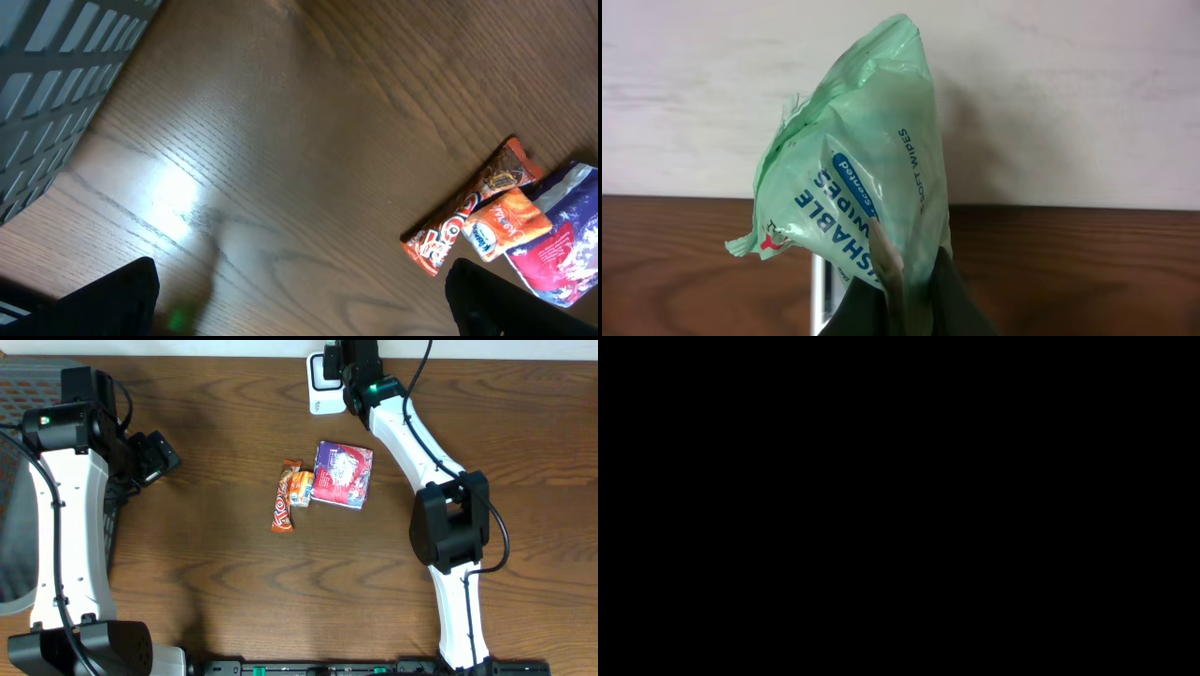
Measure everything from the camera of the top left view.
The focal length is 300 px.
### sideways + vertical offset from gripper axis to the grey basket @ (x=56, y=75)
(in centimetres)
11.8 to the left, then 4.8 up

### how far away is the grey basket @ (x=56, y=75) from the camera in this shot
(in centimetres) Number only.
14.6

